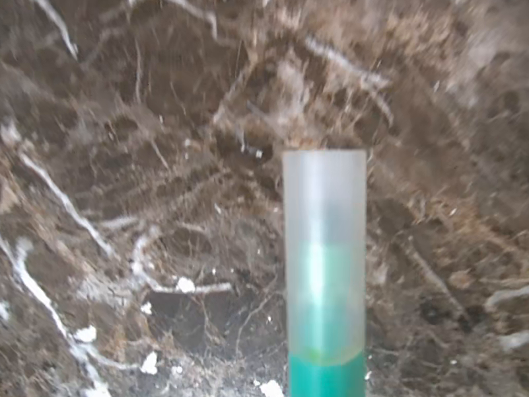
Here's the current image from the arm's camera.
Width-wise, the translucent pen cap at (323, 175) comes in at 1.4 centimetres.
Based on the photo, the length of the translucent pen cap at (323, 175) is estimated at 3.5 centimetres.
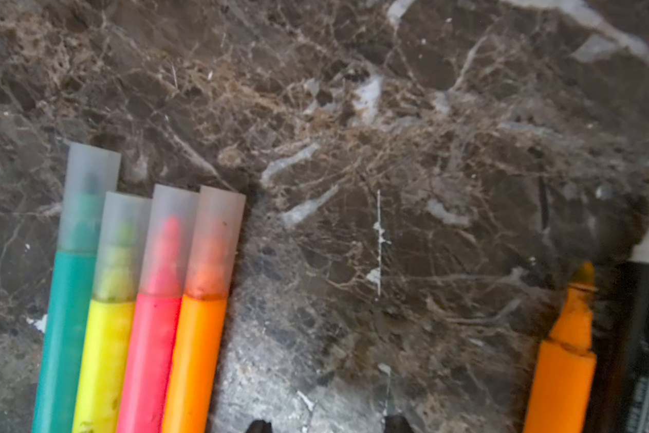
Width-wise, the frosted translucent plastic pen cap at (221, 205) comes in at 1.5 centimetres.
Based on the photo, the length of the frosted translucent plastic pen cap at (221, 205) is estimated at 3.5 centimetres.
